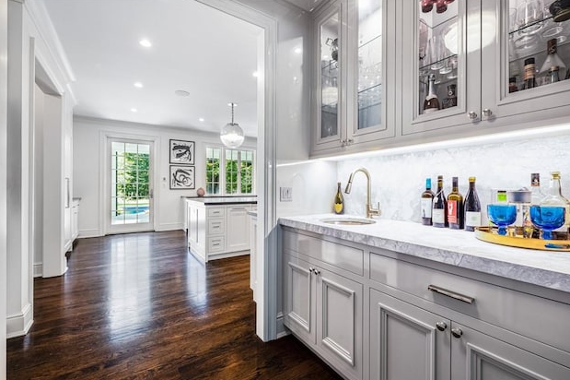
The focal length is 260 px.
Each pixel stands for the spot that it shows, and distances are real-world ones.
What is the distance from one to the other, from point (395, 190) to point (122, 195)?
6.57 meters

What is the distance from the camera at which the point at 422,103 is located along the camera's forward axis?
136cm

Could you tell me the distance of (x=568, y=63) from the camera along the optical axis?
943mm

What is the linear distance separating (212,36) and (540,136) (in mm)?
2828

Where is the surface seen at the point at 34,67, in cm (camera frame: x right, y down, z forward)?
(-231, -113, 241)

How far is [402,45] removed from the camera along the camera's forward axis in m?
1.43

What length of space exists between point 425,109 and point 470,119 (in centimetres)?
24

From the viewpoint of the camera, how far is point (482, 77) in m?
1.12

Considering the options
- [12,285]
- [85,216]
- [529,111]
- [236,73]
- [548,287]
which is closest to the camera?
[548,287]

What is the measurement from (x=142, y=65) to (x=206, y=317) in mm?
3160

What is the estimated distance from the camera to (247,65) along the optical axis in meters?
3.43

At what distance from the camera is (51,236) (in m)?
3.17

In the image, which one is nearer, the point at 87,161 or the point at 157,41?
the point at 157,41

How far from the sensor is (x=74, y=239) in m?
5.19

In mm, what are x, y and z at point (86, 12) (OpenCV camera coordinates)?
(-1816, -1619, 2386)

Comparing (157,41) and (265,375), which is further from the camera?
(157,41)

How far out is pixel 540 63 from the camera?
3.32 ft

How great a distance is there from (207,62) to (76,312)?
3031 millimetres

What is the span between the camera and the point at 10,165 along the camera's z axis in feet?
6.57

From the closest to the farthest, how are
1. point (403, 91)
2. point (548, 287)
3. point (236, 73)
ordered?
1. point (548, 287)
2. point (403, 91)
3. point (236, 73)

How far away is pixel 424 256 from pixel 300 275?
91 cm

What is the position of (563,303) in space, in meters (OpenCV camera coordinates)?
(0.76, 0.31, 0.71)
